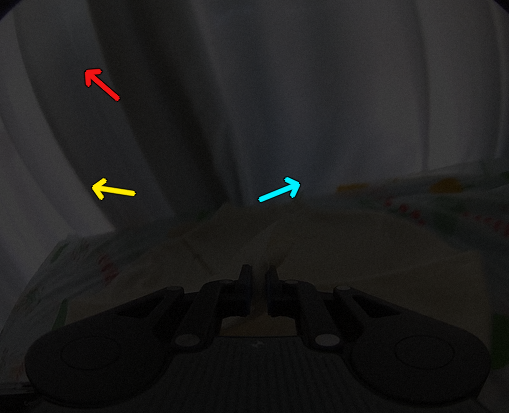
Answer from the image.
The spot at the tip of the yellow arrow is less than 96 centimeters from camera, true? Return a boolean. True
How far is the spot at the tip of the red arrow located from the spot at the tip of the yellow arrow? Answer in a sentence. A string stretched from the spot at the tip of the red arrow to the spot at the tip of the yellow arrow would measure 23.5 centimeters.
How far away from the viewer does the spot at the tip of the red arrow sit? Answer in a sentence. Relative to the camera, the spot at the tip of the red arrow sits at a depth of 26.6 centimeters.
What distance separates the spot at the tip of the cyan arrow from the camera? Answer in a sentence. The range from the camera to the spot at the tip of the cyan arrow is 40.5 centimeters.
